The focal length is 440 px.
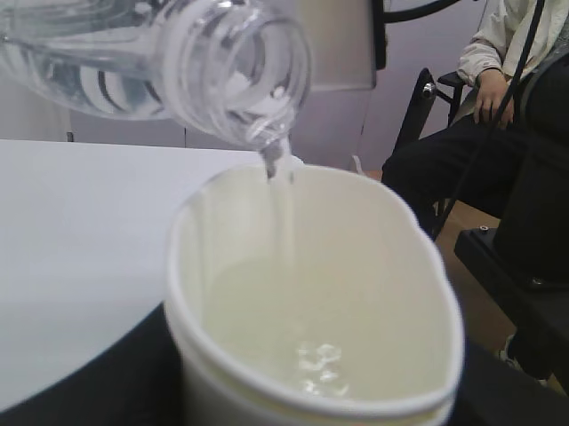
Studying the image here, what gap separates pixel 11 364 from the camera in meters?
0.246

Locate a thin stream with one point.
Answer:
(280, 177)

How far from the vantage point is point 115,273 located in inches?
12.60

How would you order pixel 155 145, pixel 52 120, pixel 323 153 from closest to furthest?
pixel 52 120, pixel 155 145, pixel 323 153

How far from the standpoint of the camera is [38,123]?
117.9 centimetres

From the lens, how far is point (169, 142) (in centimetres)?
158.0

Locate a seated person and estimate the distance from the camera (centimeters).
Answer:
(484,98), 117.4 centimeters

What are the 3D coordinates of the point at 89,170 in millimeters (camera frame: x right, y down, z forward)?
(-197, -28, 445)

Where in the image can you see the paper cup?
[311,303]

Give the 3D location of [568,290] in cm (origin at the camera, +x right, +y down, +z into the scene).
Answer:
(22.2, 7.2, 34.5)

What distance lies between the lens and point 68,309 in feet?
0.939

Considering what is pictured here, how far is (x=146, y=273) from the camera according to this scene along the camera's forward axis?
32.4cm

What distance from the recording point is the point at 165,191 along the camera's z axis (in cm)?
43.0

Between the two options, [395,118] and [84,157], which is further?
[395,118]

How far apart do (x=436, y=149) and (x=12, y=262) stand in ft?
3.093

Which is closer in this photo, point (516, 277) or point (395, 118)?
point (516, 277)

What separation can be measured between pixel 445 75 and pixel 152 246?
4.081 ft

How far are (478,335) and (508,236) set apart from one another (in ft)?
3.713

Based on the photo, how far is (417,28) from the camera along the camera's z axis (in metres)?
1.685

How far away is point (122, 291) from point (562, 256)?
1.068ft
